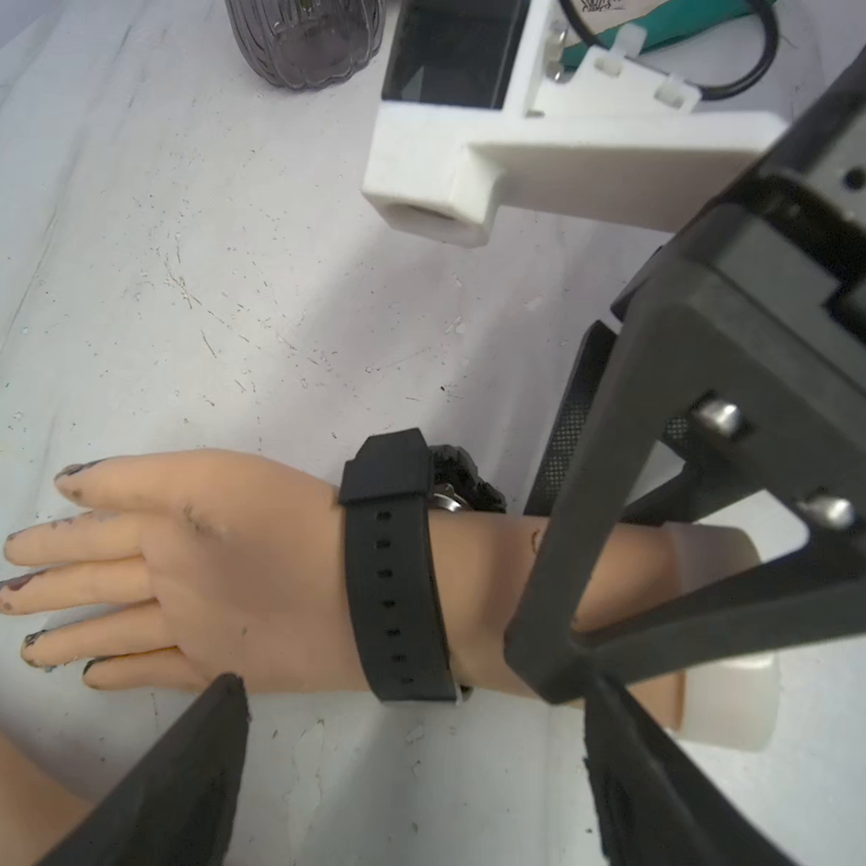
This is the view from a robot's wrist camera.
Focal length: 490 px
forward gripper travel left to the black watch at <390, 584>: 3.9 centimeters.
